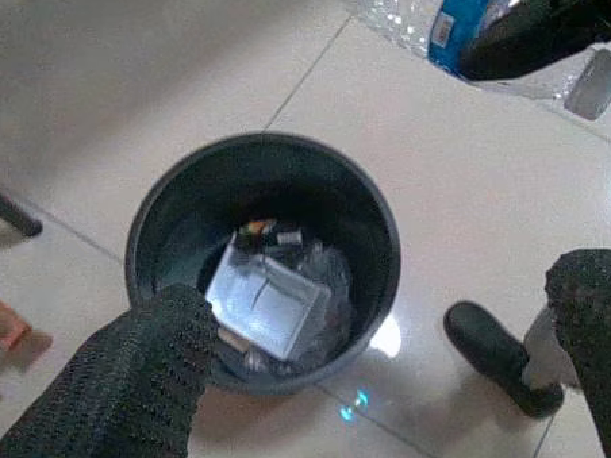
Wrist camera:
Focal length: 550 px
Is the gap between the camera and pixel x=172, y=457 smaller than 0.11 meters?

yes

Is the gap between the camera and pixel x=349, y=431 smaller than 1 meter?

yes

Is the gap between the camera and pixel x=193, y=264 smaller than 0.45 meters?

no

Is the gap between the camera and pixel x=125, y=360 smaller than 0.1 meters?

yes

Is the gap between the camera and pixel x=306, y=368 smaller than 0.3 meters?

no

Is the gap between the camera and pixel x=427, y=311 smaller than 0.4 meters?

no

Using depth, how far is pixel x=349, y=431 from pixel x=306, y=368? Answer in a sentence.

From pixel x=349, y=431 to pixel x=306, y=368 it is 0.096 meters.

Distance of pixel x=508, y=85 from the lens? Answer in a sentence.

The depth of pixel x=508, y=85 is 0.276 meters.

